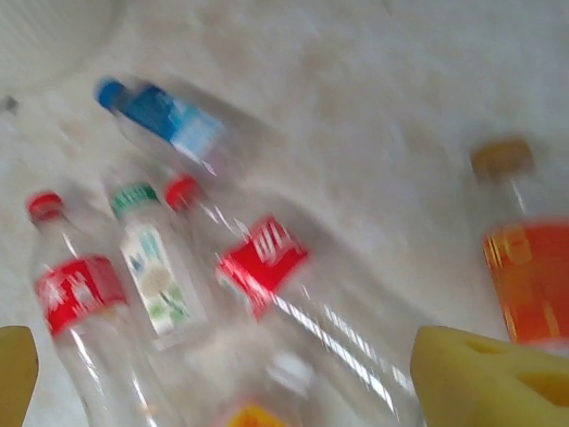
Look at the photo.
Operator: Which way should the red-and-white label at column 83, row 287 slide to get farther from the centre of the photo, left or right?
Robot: left
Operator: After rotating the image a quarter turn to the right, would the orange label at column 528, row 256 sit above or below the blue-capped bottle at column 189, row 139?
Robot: below
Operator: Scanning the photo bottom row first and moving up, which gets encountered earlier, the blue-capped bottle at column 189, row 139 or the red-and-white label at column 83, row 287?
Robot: the red-and-white label
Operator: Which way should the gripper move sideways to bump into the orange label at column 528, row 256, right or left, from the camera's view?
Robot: right
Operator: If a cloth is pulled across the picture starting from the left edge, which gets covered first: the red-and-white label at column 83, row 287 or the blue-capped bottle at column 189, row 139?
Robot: the red-and-white label
